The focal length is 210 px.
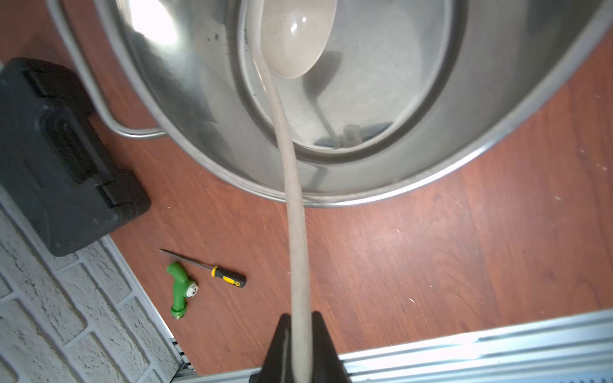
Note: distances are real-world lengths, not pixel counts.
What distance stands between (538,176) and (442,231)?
0.375 ft

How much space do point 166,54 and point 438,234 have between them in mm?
343

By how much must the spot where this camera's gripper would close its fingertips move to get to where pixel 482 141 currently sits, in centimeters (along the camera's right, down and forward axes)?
(8.9, -7.6, 1.1)

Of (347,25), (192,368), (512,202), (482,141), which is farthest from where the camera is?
(192,368)

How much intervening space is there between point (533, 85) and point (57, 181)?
1.645ft

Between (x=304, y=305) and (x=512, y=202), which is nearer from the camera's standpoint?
(x=304, y=305)

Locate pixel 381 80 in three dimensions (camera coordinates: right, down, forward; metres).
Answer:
(0.091, -0.125, 0.245)

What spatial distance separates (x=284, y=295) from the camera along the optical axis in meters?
0.363

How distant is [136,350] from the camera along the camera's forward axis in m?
0.448

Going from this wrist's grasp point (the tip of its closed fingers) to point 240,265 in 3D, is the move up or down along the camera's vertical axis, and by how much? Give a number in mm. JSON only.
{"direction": "down", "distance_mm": 58}

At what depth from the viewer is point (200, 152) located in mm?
140

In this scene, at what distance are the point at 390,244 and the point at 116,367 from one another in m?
0.549

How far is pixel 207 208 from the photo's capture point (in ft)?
1.134

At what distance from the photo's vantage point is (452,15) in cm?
21.6

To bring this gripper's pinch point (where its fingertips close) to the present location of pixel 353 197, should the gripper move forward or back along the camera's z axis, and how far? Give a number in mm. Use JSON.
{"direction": "forward", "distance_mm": 31}

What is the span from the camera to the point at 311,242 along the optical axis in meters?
0.327

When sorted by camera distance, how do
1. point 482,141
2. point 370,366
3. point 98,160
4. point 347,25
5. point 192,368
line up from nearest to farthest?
1. point 482,141
2. point 347,25
3. point 98,160
4. point 370,366
5. point 192,368

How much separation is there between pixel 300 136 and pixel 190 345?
458 millimetres

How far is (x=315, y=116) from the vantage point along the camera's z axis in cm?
27.1

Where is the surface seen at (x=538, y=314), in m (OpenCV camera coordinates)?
(0.320, 0.149, 0.290)

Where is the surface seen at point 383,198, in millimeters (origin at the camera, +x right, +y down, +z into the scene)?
(47, 1, 122)

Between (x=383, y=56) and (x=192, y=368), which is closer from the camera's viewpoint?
(x=383, y=56)

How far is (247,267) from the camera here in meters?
0.362

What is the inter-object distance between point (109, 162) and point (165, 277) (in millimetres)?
212

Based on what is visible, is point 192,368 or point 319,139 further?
point 192,368

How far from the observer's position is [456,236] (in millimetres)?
284

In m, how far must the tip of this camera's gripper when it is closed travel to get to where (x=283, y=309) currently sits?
0.308
